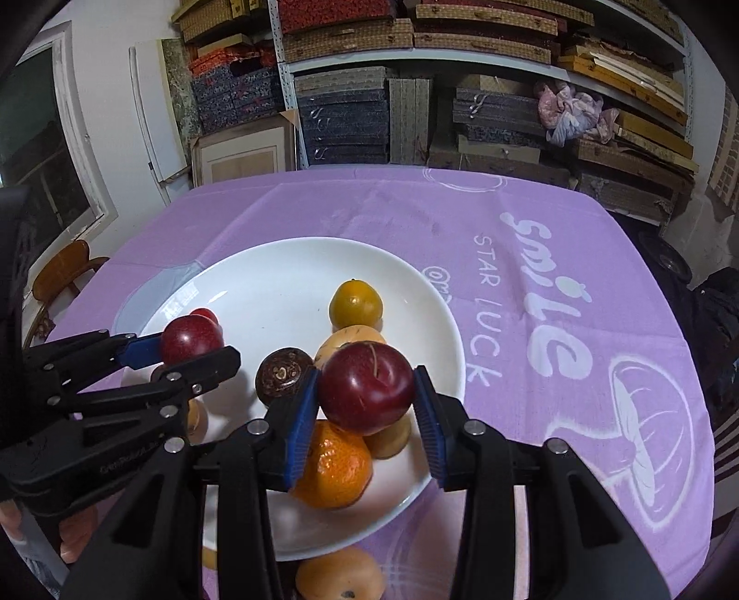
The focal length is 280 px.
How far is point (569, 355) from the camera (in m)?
0.186
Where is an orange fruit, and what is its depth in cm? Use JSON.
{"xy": [337, 473], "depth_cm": 11.1}
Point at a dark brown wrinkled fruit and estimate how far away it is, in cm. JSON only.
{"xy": [281, 371], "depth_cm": 16.8}
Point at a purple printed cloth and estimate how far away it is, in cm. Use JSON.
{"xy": [576, 349], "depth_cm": 18.8}
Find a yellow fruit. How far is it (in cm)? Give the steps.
Pixel: (355, 303)
Opposite edges: (330, 305), (381, 302)
Size in the image = √((381 - 330)² + (305 - 302)²) = 51 px
Actual size ≈ 3.6 cm
Depth = focal length · actual size / size in the image = 280 · 3.6 / 51 = 19.8 cm
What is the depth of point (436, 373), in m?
0.165
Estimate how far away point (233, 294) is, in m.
0.250
